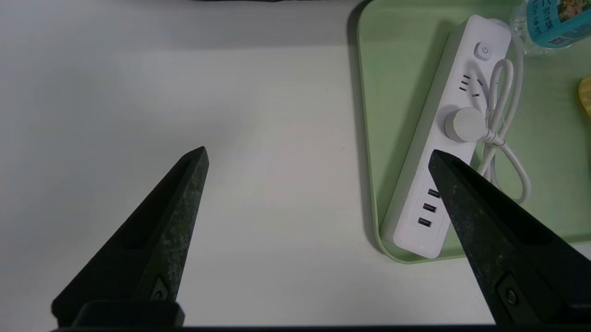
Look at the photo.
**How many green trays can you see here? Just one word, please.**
One

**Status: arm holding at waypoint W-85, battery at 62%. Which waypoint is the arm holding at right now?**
Waypoint W-85

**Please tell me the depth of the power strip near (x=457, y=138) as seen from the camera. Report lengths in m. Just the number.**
0.266

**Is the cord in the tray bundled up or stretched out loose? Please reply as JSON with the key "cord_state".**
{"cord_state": "bundled up"}

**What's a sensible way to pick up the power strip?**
Grip its body, not the cable

